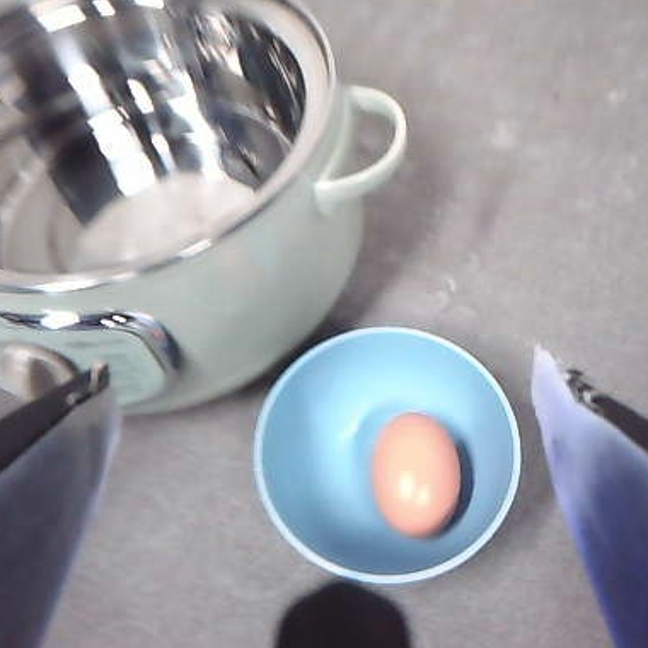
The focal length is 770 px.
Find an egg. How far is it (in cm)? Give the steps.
Location: (416, 473)
Edge pixels: (416, 413), (416, 538)
Size in the image = 538 - 413 = 125 px
Real size ~ 5.7 cm
Distance from the camera = focal length * real size / size in the image = 770 * 5.7 / 125 = 35.1 cm
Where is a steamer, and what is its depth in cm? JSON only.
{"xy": [113, 171], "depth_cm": 48.6}
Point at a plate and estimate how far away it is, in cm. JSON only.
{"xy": [318, 461], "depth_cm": 38.7}
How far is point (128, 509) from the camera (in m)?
0.399
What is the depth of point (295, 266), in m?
0.372
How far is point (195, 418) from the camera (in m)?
0.426
